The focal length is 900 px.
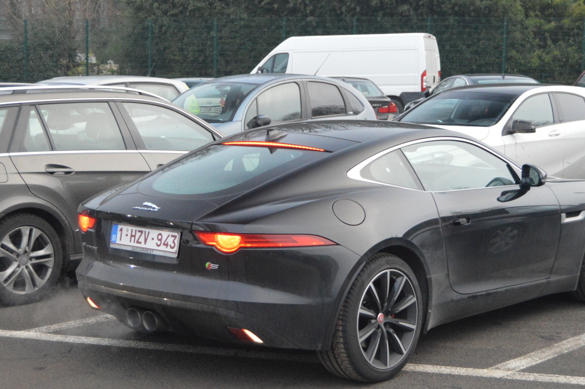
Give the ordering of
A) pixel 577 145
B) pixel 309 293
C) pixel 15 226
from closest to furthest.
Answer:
1. pixel 309 293
2. pixel 15 226
3. pixel 577 145

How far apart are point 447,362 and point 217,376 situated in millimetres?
1374

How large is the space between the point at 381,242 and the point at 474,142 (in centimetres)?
148

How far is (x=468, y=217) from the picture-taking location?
5.47 meters

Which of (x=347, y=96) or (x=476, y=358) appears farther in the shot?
(x=347, y=96)

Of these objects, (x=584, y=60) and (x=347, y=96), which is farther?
(x=584, y=60)

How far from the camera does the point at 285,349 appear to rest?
5644mm

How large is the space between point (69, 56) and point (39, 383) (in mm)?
25424

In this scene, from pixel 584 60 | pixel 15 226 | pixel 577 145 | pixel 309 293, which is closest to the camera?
pixel 309 293

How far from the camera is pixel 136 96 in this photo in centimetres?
772

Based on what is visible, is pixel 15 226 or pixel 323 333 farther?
pixel 15 226

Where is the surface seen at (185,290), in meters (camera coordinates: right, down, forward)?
(-0.55, 0.50, 4.67)

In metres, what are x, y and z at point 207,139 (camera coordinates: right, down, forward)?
(-0.75, -0.49, 8.05)

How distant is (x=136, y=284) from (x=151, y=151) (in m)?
2.84

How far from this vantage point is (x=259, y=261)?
180 inches

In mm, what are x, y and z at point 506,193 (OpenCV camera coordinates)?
(1397, -5, 5869)

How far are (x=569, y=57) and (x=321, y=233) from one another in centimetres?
2490

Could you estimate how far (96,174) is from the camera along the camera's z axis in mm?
7144

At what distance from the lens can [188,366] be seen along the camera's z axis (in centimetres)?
527

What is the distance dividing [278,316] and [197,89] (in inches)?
315

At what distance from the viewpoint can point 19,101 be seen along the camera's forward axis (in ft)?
22.8

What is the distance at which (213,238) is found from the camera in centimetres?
463

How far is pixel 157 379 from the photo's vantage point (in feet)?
16.5
